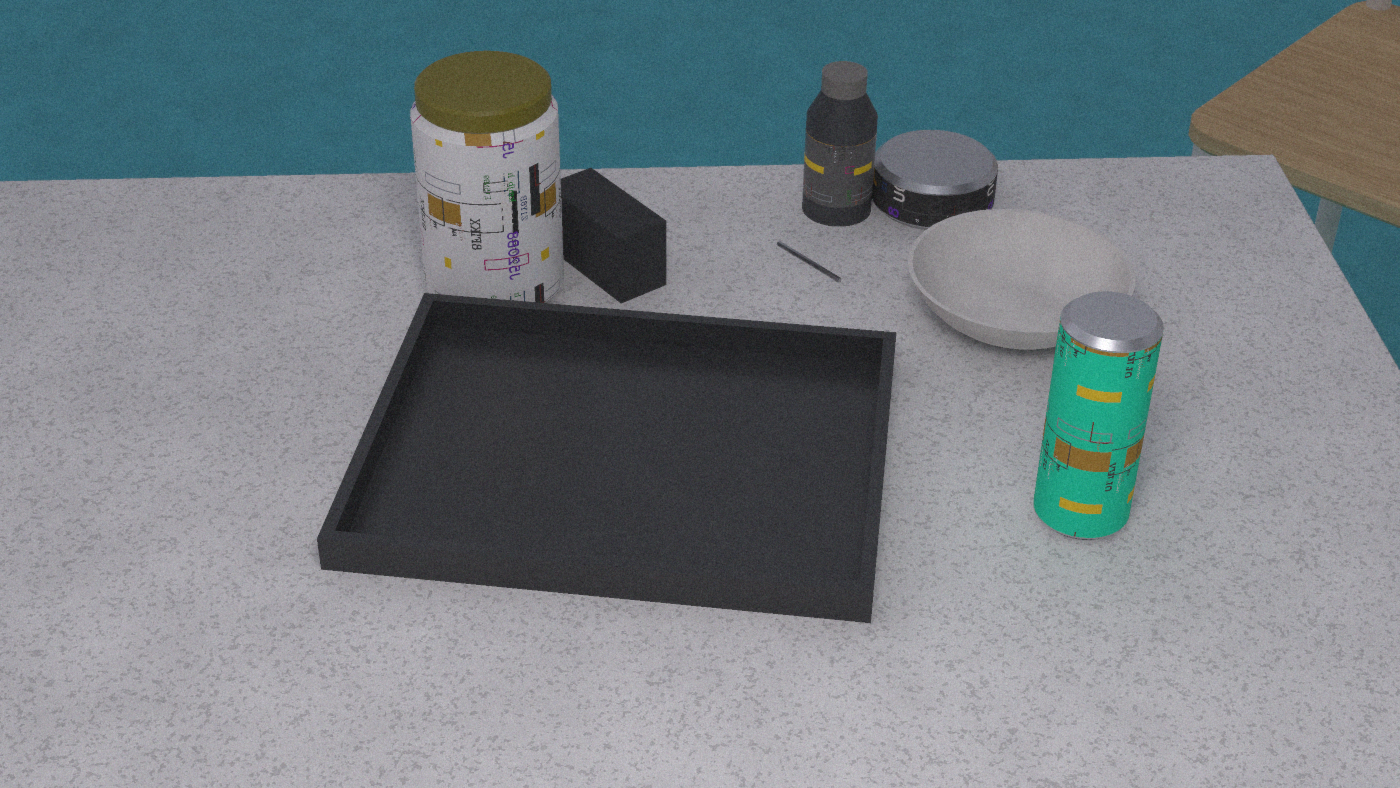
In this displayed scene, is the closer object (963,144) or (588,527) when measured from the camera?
(588,527)

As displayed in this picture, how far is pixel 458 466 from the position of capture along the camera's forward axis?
112.5 cm

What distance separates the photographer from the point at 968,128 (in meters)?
3.000

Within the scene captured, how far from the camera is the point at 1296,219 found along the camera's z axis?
1.357 m

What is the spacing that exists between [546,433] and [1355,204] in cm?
113.7

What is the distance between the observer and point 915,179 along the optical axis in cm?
132.6

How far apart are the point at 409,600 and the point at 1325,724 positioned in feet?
1.540

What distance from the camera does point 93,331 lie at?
1233 mm

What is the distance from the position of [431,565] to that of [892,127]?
2.062 metres

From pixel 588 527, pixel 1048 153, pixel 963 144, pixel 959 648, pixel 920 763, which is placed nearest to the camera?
pixel 920 763

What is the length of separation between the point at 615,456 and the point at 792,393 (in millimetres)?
121

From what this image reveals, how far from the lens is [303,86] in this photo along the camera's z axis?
308.3 centimetres

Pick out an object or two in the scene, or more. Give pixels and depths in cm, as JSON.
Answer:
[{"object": "can", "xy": [1096, 414], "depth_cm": 102.9}, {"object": "bottle", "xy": [840, 148], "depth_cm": 130.6}]

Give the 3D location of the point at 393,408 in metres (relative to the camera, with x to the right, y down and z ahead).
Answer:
(-0.179, 0.008, 1.152)

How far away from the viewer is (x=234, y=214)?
1.346 metres

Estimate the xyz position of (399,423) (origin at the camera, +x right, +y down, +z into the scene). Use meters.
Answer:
(-0.176, 0.017, 1.157)

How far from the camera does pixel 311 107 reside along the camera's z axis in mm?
3029

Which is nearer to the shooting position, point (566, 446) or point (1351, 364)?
point (566, 446)
